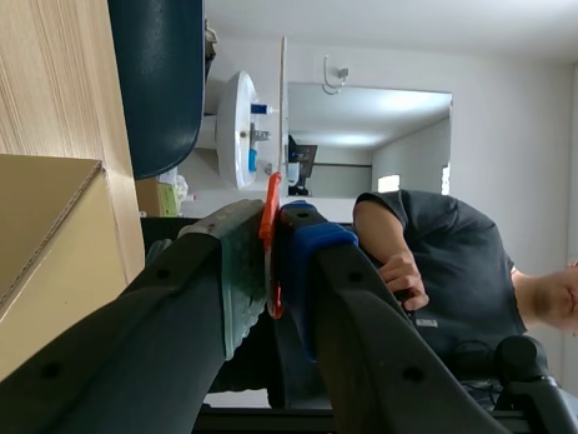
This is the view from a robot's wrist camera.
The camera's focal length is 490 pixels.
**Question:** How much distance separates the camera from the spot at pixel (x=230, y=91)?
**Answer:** 2.37 m.

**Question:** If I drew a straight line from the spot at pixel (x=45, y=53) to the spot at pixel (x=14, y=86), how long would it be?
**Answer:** 0.05 m.

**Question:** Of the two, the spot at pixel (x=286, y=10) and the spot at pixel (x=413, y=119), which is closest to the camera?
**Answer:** The spot at pixel (x=286, y=10).

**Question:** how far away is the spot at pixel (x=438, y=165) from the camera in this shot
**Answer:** 2.82 m.

